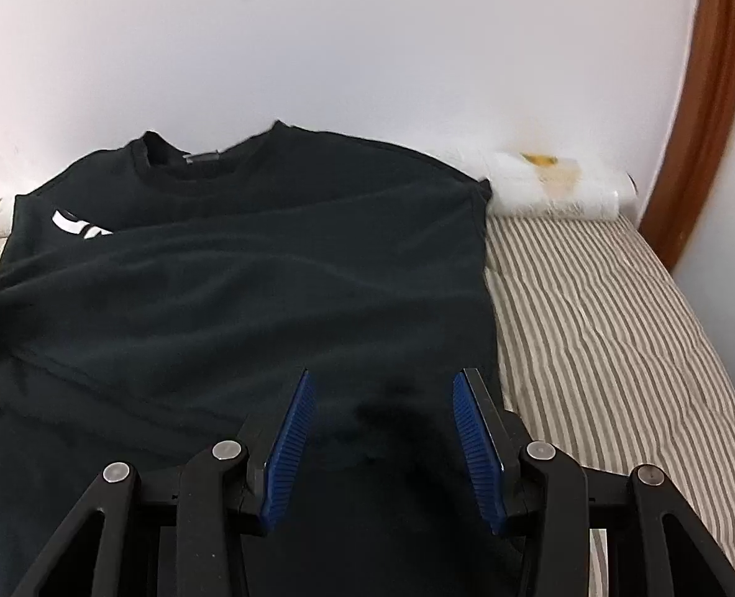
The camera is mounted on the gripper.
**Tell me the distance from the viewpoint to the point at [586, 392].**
21.5 centimetres

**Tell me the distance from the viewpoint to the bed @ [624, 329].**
24.9 centimetres

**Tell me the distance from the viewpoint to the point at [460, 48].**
29.8 centimetres

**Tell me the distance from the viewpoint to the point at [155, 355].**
19.1 centimetres

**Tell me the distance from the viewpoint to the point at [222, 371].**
18.4 centimetres

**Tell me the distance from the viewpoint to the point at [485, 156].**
35.4 centimetres

